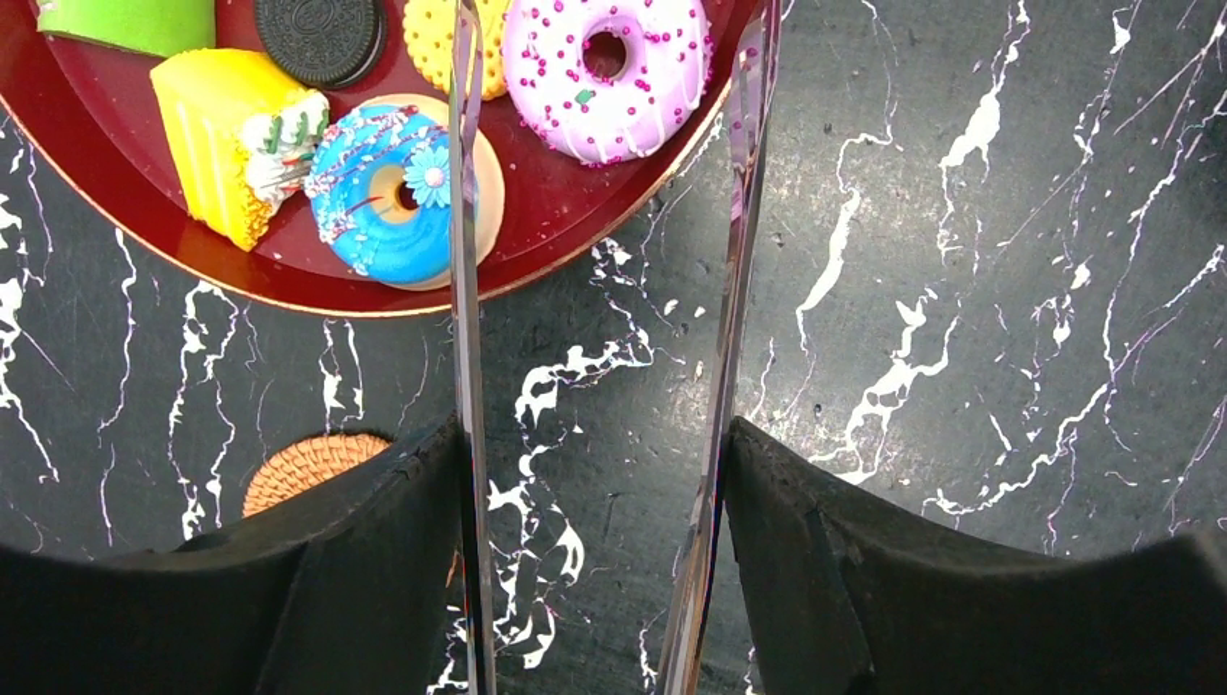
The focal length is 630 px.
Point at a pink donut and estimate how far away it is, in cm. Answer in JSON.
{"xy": [559, 109], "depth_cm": 19.8}
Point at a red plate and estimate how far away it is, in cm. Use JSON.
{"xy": [579, 203], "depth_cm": 23.9}
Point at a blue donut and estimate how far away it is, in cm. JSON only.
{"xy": [346, 232], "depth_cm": 21.8}
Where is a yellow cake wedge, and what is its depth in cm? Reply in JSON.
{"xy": [217, 123], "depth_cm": 20.2}
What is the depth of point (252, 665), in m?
0.06
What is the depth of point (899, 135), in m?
0.23
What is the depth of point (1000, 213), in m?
0.23
